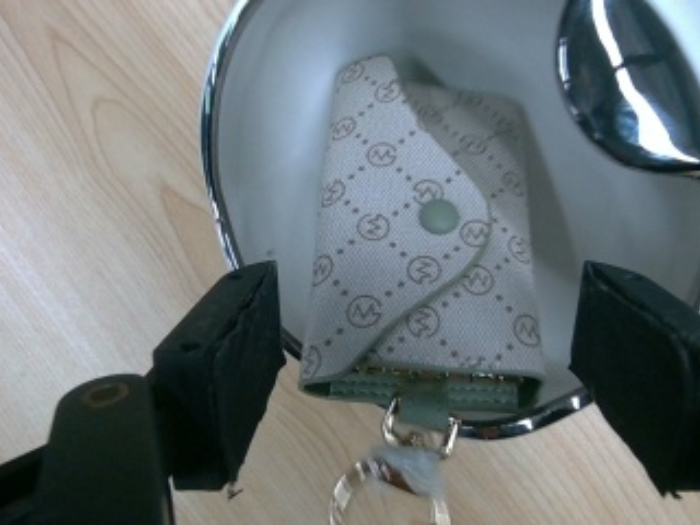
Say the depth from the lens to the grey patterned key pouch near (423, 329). 4.4 inches or so.
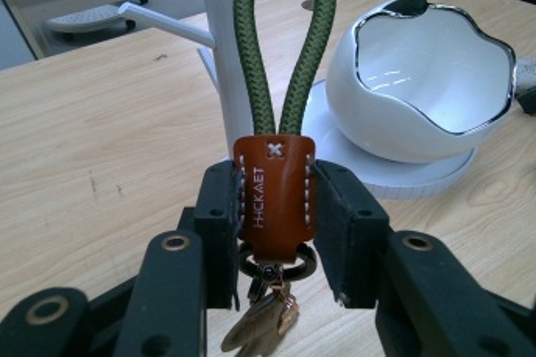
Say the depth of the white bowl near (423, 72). 11.7 inches or so.
